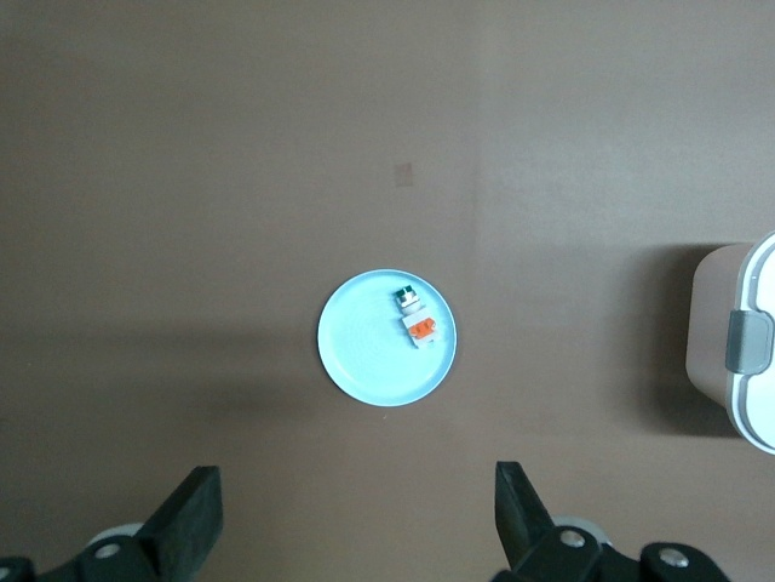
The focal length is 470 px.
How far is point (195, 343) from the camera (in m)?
0.650
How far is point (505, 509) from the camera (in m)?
0.135
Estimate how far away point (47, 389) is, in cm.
67.0
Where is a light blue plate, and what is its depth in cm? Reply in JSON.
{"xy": [369, 357], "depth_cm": 63.5}
